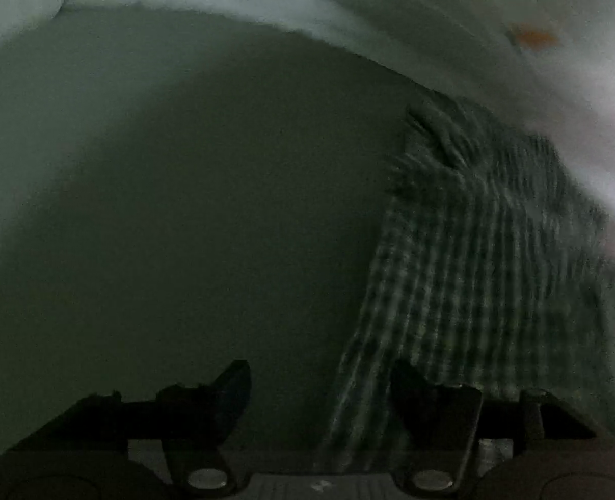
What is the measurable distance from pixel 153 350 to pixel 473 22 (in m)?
0.468

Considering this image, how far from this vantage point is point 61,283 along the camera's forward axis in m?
0.199

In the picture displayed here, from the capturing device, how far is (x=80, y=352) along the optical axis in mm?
178

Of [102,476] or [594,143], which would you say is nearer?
[102,476]

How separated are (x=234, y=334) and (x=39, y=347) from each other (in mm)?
118

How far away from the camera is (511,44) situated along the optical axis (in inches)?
14.25

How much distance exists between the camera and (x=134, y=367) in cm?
18.3

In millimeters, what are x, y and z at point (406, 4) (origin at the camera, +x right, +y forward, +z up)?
(117, 386, 306)

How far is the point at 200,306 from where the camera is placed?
21.5cm

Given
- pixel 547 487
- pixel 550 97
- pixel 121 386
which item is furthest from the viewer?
pixel 550 97

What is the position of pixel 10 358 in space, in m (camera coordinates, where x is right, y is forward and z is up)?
(-0.173, 0.162, -0.059)

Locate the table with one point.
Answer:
(142, 240)

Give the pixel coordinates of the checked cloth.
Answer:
(483, 265)

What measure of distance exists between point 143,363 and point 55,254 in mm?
99

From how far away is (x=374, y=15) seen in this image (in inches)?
16.41

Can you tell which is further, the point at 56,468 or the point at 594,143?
the point at 594,143

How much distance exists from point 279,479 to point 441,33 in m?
0.491

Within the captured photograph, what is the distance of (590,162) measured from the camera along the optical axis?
41.0 centimetres

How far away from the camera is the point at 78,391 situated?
16.4 centimetres
